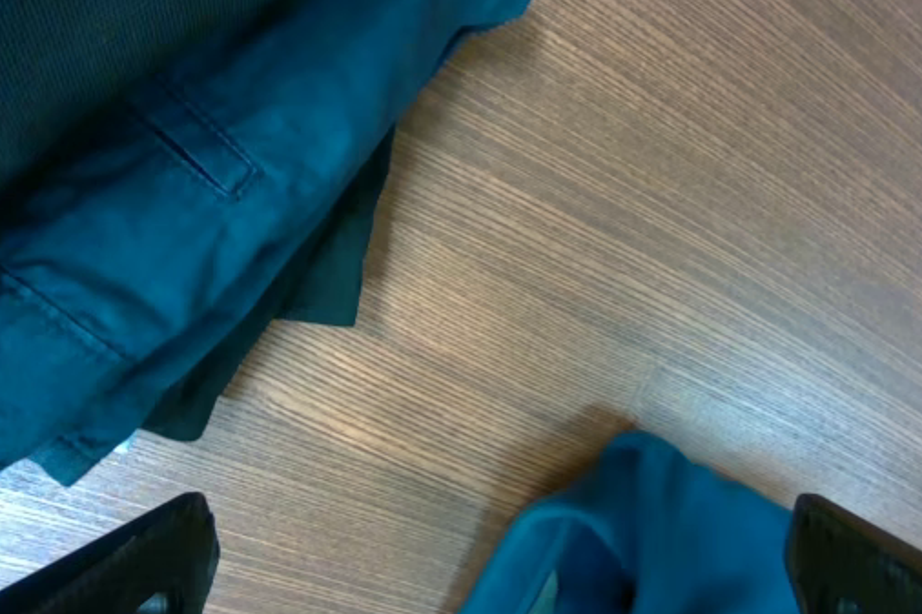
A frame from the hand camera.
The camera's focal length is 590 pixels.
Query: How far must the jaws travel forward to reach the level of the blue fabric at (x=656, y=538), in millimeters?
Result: 133 mm
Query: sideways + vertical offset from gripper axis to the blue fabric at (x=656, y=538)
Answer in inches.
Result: 2.8 in to the right; 5.7 in down
